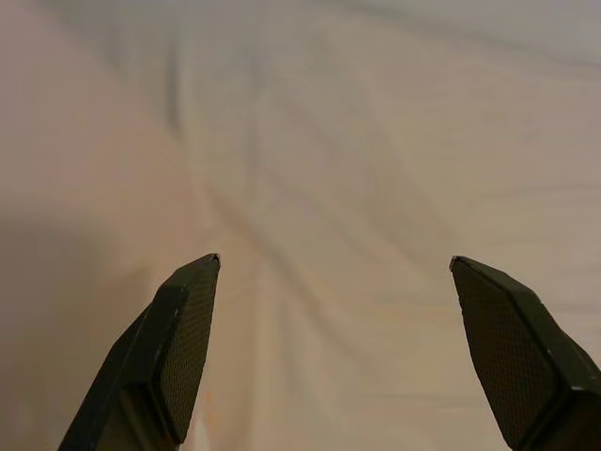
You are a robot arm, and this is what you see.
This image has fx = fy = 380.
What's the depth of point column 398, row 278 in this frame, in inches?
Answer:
Roughly 14.7 inches.
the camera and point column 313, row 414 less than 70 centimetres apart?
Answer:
Yes.
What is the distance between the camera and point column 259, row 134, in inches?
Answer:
Roughly 17.9 inches.
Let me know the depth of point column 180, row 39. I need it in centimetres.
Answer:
Roughly 51.4 centimetres.
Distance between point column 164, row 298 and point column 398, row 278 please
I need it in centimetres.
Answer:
Roughly 32.1 centimetres.
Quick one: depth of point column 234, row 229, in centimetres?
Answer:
Roughly 37.7 centimetres.
